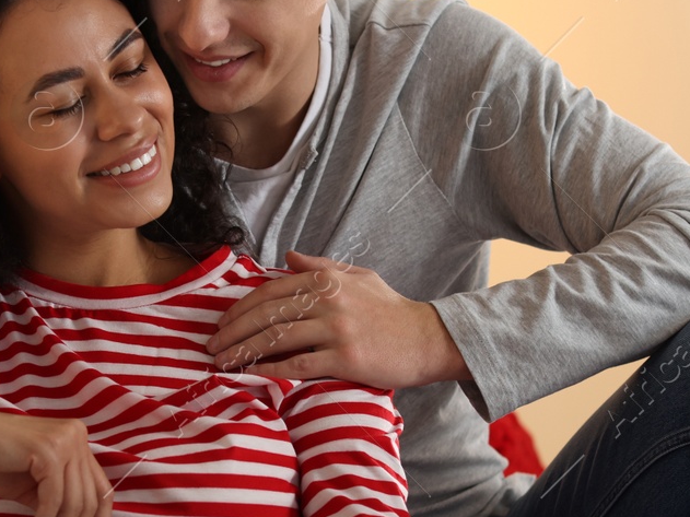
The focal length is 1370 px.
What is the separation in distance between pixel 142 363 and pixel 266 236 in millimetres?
383

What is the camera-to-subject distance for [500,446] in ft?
7.76

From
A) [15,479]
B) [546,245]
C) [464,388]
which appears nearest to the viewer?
[15,479]

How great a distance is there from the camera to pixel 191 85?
4.47 feet

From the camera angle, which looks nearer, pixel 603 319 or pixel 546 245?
pixel 603 319

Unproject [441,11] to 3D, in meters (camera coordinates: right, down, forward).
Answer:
(0.11, -0.27, 1.56)

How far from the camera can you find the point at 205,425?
1064 mm

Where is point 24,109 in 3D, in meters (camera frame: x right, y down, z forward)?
(-0.26, -0.12, 1.12)

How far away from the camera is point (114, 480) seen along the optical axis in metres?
1.02

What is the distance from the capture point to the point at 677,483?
128cm

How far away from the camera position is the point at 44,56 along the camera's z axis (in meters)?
1.12

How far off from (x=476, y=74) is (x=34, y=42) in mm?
549

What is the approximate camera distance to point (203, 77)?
1357mm

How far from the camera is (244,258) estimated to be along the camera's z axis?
1235 mm

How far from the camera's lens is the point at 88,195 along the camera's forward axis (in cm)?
112

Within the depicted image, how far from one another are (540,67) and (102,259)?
578 mm

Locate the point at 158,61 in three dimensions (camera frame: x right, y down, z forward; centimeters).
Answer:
(-18, -19, 130)

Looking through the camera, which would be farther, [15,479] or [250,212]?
[250,212]

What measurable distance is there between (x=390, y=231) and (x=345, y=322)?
14.7 inches

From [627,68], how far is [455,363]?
2.27m

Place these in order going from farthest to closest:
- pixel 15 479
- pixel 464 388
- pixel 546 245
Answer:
pixel 546 245
pixel 464 388
pixel 15 479

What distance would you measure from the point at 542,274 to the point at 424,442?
0.80ft

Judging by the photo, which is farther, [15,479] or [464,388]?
[464,388]
